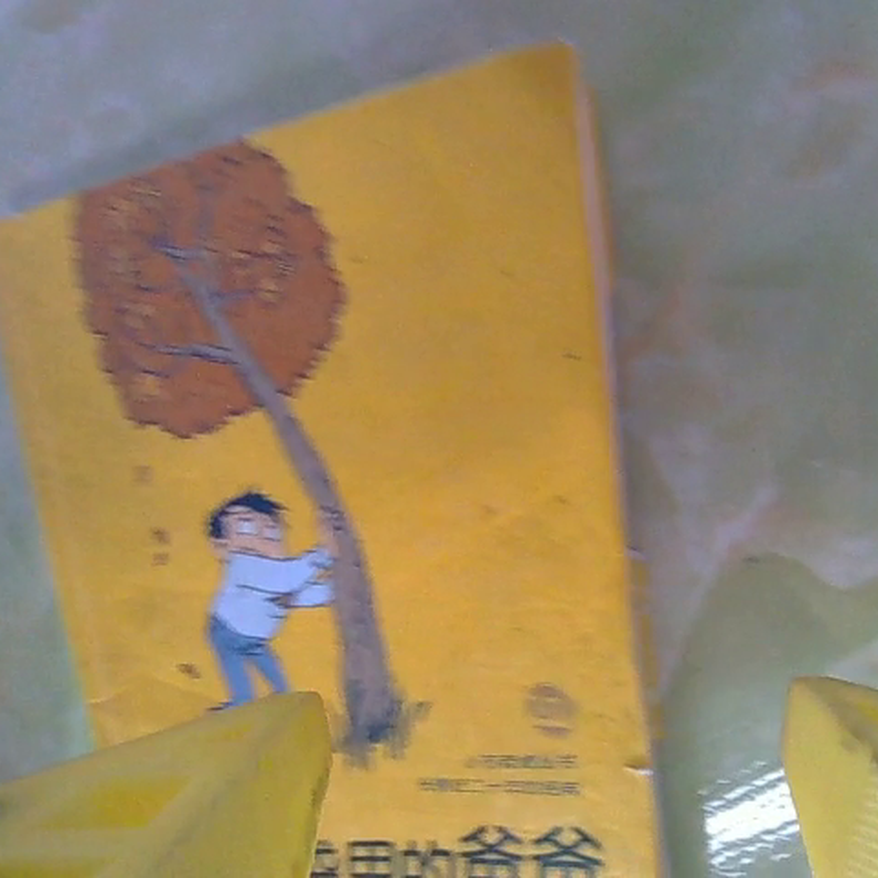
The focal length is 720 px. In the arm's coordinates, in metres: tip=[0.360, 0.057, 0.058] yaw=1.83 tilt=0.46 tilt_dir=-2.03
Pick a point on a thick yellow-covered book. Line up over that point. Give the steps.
Thick yellow-covered book: pixel (306, 355)
Going straight down, the gripper lands at: (611, 635)
Offset right in the image ≈ -0.057 m
Offset up in the image ≈ 0.047 m
Image right, in the arm's axes = (cos(yaw), sin(yaw)) = (cos(1.83), sin(1.83)) = (-0.256, 0.967)
Image up, in the arm's axes = (-sin(yaw), cos(yaw)) = (-0.967, -0.256)
Move = offset right * image right + offset up * image up = -0.057 * (-0.256, 0.967) + 0.047 * (-0.967, -0.256) = (-0.031, -0.067) m
New position = tip + move = (0.360, 0.057) + (-0.031, -0.067) = (0.329, -0.010) m
Length of the move = sqrt((-0.031)^2 + (-0.067)^2) = 0.074 m
Lined up before the move (within 0.02 m)? 0.074 >= 0.02, so no
